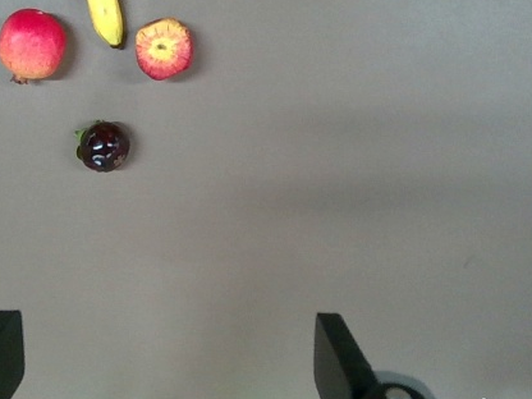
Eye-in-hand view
If I wanted my jaws lined up with the small dark fruit, how far would I slide sideways?
=> 10.5 cm to the left.
Must the jaws be moved left so they line up with the apple? Write 1 for yes and 0 for no.
=> 1
How far away along the pointing direction is the small dark fruit from the gripper fingertips?
=> 42.6 cm.
up or down, tool frame, gripper line to the small dark fruit, how far
=> 2.9 cm up.
Give me the depth of the apple.
=> 54.7 cm.
